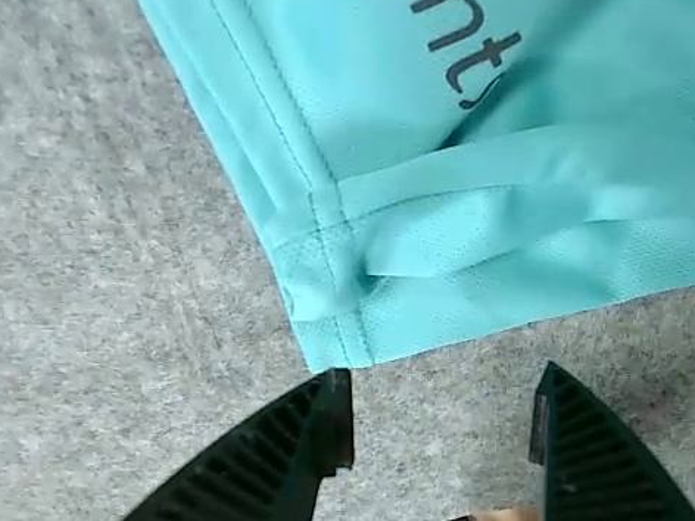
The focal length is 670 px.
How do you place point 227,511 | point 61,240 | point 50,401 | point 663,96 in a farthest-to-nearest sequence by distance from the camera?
point 50,401, point 61,240, point 663,96, point 227,511

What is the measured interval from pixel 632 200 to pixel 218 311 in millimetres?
121

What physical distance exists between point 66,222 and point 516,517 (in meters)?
0.177

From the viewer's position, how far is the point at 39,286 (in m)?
0.201

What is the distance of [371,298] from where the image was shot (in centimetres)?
19.4

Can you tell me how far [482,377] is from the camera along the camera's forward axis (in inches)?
8.33

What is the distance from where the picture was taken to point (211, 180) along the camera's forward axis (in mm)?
185

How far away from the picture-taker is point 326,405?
4.65 inches

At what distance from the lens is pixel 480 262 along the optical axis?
0.608 feet

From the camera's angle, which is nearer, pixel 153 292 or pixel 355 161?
pixel 355 161

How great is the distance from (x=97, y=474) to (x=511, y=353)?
14.8 centimetres

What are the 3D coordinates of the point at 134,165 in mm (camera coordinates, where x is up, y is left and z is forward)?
(25, 57, 183)

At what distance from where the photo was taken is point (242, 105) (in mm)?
172

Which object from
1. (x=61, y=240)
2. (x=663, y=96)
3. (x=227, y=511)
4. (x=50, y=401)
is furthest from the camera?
(x=50, y=401)

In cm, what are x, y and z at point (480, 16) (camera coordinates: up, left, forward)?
(5.7, -3.1, 15.8)

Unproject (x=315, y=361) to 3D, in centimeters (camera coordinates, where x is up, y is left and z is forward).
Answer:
(-3.1, 1.0, 20.5)

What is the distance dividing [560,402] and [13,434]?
0.189 meters

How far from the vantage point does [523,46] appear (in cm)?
16.2

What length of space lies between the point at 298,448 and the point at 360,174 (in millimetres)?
88

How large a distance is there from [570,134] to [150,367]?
0.468 feet

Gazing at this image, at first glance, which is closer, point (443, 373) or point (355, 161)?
point (355, 161)

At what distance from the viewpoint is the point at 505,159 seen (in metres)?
0.168

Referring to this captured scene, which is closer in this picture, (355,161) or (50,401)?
(355,161)
